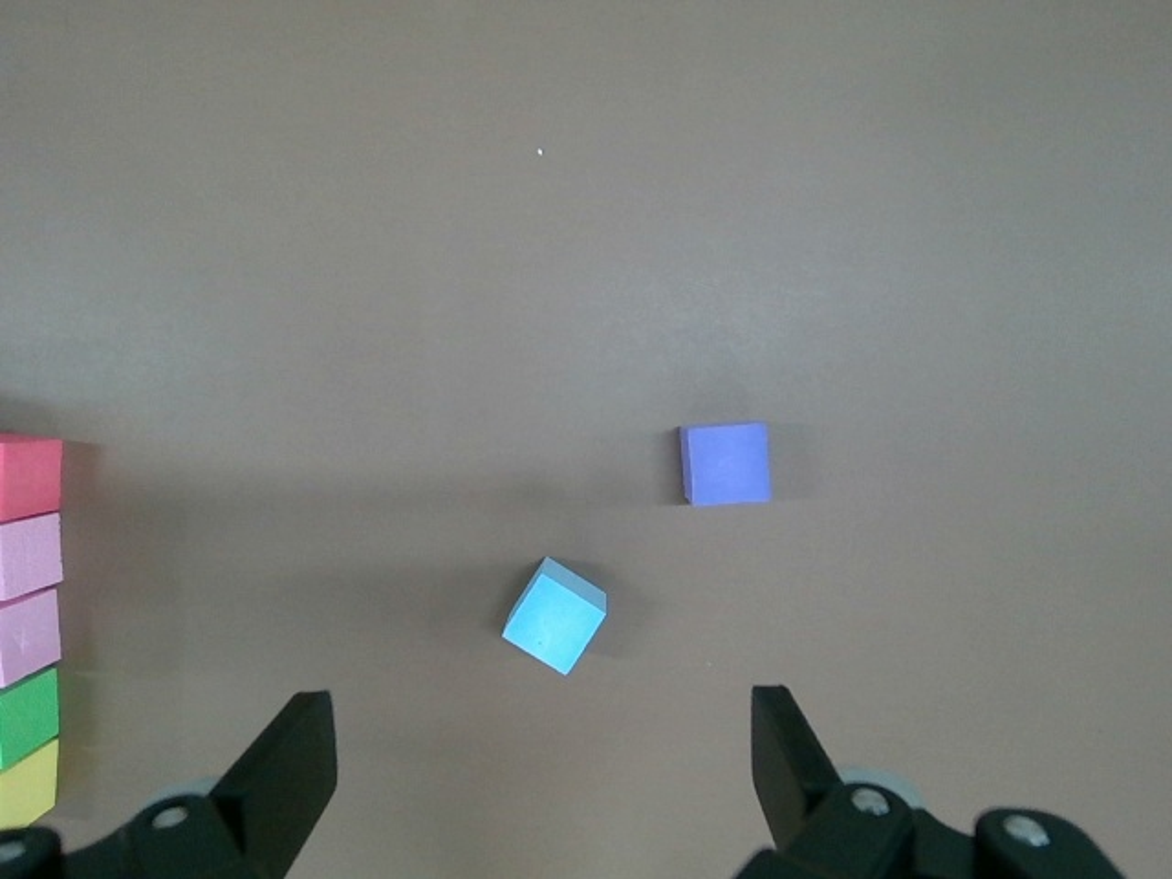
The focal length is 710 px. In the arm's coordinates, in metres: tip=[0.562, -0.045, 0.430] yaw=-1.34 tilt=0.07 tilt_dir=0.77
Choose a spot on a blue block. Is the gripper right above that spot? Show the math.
Blue block: at (559, 612)
Going straight down, the gripper lands at: (591, 484)
Gap right in the picture ≈ -0.024 m
Gap up in the picture ≈ -0.092 m
Picture right, in the arm's axes = (cos(yaw), sin(yaw)) = (cos(-1.34), sin(-1.34)) = (0.229, -0.973)
Picture up, in the arm's axes = (-sin(yaw), cos(yaw)) = (0.973, 0.229)
Move = gap right * picture right + gap up * picture up = -0.024 * (0.229, -0.973) + (-0.092) * (0.973, 0.229) = (-0.095, 0.002) m
Target = tip + move = (0.562, -0.045) + (-0.095, 0.002) = (0.467, -0.043) m
Length of the move = sqrt((-0.095)^2 + 0.002^2) = 0.095 m
Lined up (within 0.02 m)? 0.095 >= 0.02, so no
